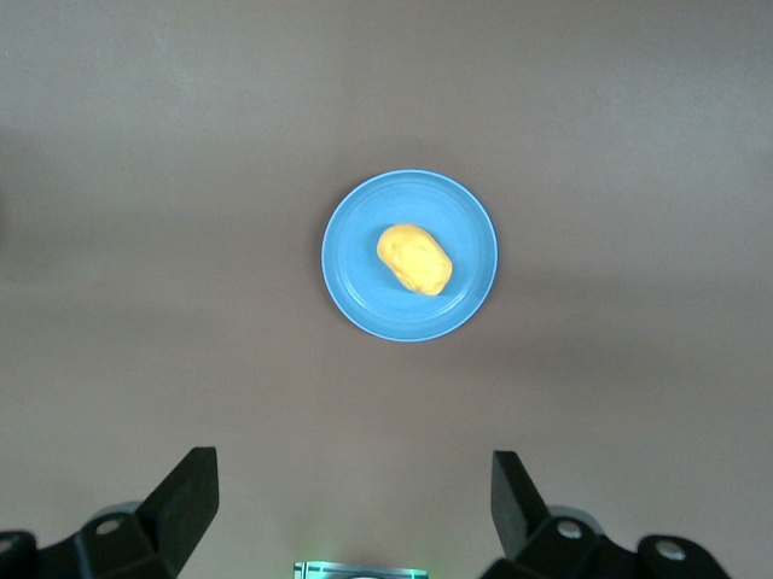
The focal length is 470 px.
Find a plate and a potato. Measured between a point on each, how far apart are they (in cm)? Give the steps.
Plate: at (428, 199), depth ≈ 52.7 cm
Potato: at (406, 247), depth ≈ 49.8 cm
Difference across the image ≈ 6.3 cm
Depth difference = 52.7 - 49.8 = 2.9 cm
Total distance = √(difference across the image² + depth difference²) = √(6.3² + 2.9²) = 6.9 cm
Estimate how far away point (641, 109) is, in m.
0.510
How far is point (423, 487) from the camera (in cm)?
63.6
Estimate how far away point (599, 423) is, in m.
0.611
